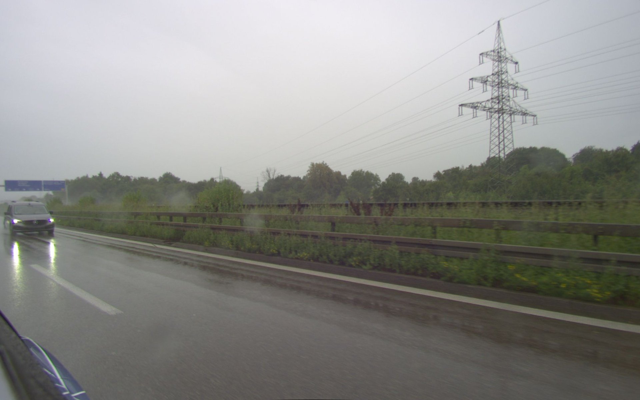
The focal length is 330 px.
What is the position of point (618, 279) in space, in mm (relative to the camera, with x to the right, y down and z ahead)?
(4233, 1086, 4633)

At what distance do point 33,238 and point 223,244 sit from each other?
52.3ft

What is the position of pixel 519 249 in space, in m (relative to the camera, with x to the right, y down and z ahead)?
(3.41, 0.82, 5.56)

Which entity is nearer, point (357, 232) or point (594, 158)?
point (357, 232)

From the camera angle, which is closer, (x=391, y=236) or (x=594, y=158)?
(x=391, y=236)

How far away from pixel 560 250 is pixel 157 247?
457 inches

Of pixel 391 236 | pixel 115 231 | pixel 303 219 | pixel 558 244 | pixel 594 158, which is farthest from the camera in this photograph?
pixel 594 158

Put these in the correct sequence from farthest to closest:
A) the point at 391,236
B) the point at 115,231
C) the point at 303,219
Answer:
the point at 115,231 → the point at 303,219 → the point at 391,236

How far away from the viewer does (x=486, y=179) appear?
233 feet

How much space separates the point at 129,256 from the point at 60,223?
13.2 m

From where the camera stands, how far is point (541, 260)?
5.35 m

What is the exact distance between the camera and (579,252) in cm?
504

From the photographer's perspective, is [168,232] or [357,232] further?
[168,232]

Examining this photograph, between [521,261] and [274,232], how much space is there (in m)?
6.19

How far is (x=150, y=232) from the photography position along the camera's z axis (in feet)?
48.3

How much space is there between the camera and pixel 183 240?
12.6 m

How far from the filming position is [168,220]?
14915 millimetres

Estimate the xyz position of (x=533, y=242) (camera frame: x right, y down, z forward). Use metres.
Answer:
(3.68, 0.71, 5.59)

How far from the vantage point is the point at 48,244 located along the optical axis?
13376 millimetres

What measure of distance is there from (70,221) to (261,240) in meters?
20.9

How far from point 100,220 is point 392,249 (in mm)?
19323

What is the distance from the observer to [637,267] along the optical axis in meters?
4.58

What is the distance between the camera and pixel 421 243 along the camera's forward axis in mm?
6744
